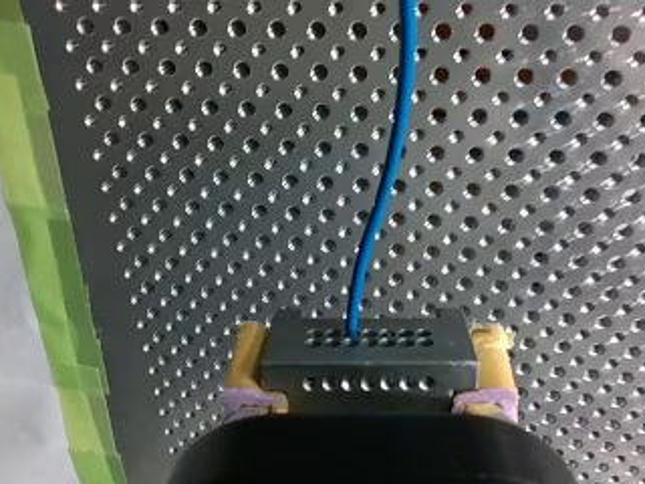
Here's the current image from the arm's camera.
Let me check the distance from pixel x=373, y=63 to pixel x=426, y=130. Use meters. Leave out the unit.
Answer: 0.042
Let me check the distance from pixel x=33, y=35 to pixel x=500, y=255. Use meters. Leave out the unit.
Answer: 0.276
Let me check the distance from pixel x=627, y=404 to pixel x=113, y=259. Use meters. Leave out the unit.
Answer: 0.334
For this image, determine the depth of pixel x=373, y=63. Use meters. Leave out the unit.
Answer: 0.300
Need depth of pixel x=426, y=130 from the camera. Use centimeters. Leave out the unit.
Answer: 31.0
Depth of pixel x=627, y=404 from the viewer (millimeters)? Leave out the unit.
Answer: 366
